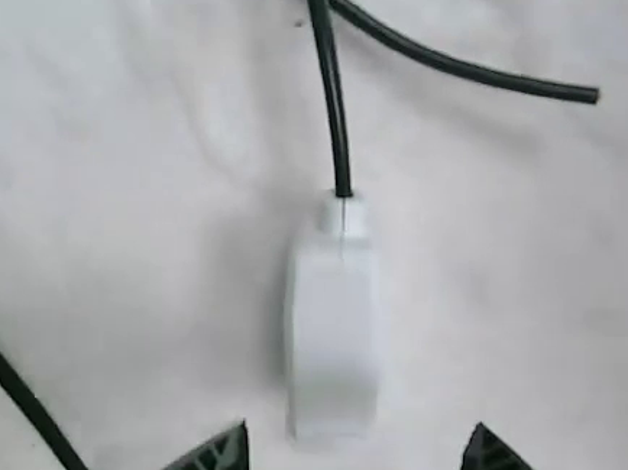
Do you know how wide the white plug at column 333, row 360 is?
~2.2 centimeters.
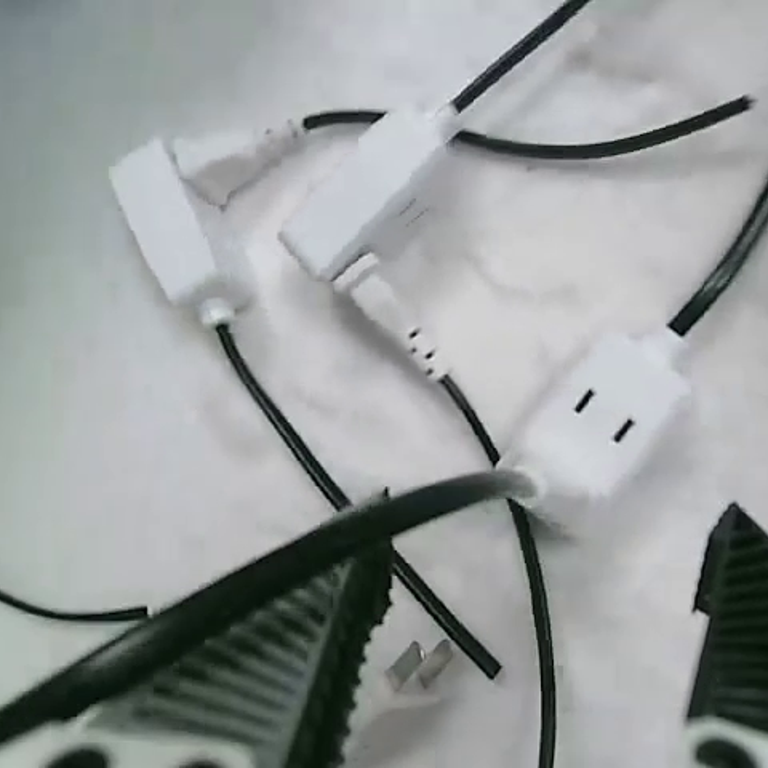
Do you know how wide the white rectangular socket block at column 373, row 196 is?
~2.5 centimeters.
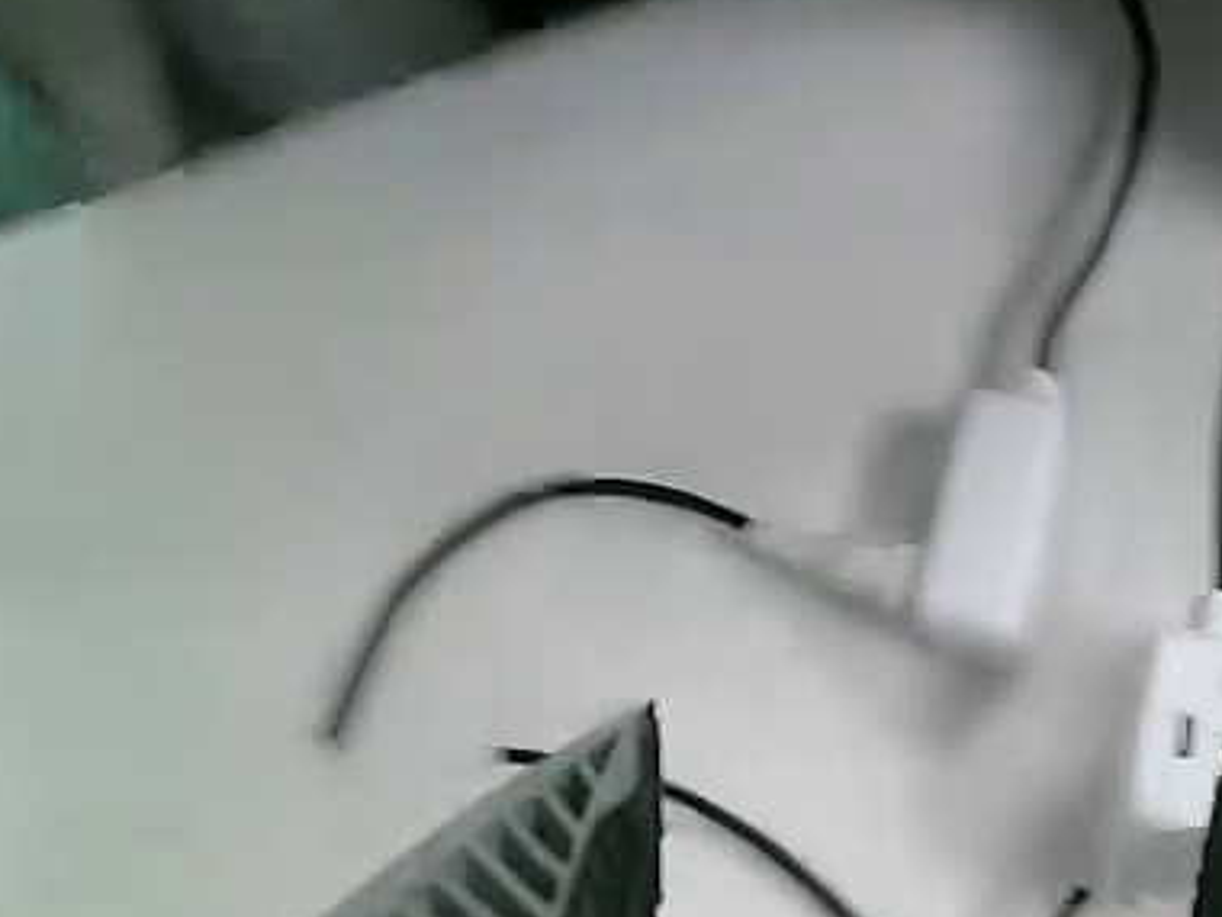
Do you know how wide the small white plug at column 982, row 587 is?
~2.2 centimeters.
